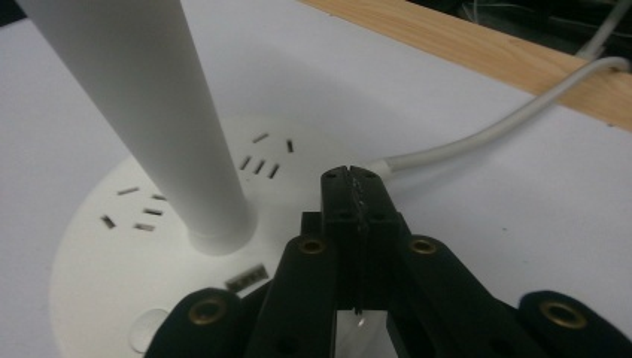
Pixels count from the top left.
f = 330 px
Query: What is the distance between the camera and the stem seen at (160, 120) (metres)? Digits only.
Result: 0.066
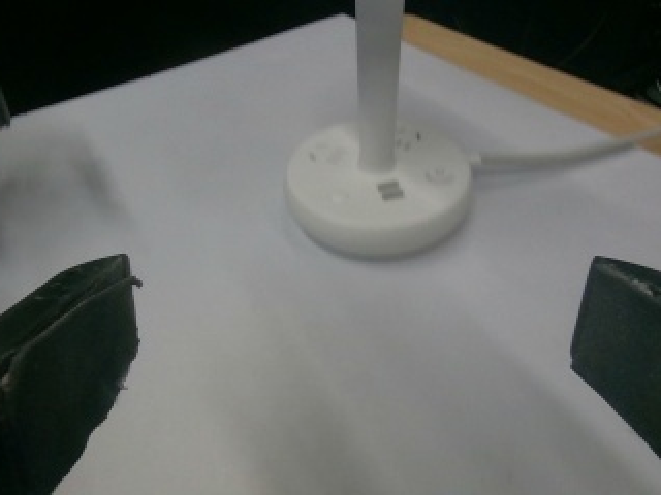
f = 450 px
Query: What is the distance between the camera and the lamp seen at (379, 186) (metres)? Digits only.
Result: 0.271
